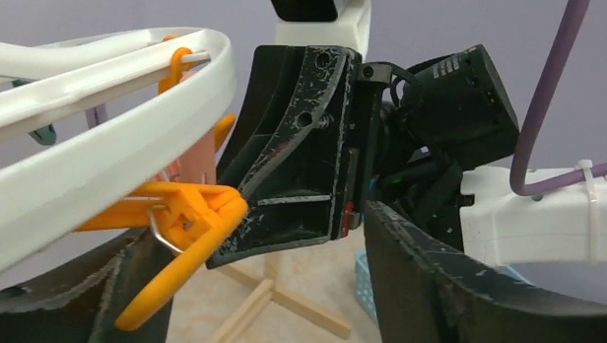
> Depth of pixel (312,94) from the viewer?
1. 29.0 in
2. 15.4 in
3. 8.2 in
3
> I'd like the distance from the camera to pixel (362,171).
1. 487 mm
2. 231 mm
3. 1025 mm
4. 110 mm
2
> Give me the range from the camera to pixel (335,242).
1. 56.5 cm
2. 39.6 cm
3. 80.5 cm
3
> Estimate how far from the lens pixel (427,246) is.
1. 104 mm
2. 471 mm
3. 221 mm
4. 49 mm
1
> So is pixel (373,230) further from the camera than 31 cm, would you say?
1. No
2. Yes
1
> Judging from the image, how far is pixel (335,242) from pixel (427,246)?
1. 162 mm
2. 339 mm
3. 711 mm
3
